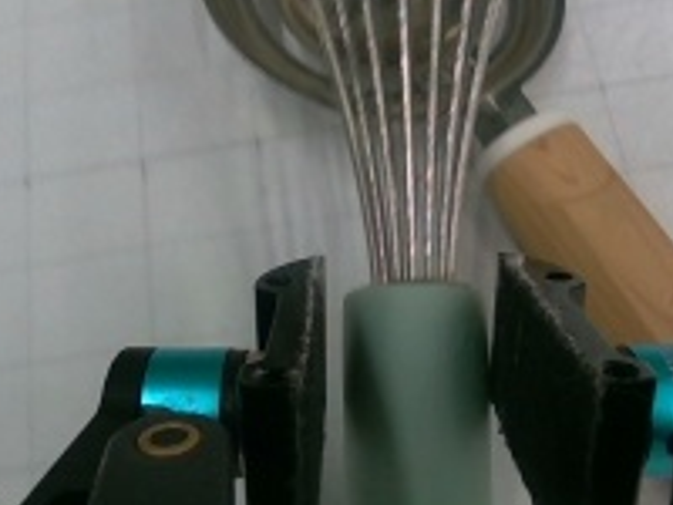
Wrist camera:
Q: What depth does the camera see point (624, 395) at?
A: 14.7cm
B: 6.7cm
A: B
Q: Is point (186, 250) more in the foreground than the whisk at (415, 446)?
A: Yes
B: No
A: B
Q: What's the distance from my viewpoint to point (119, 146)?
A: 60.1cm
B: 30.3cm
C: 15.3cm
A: C
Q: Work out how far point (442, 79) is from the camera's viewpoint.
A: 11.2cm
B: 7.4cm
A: A
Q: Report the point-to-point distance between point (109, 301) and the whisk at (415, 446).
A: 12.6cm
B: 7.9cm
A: B
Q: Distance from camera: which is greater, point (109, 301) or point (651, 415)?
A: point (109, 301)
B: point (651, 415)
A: A
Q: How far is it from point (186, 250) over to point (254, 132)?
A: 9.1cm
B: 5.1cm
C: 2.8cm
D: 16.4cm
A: C
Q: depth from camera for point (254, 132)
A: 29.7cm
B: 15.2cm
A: B
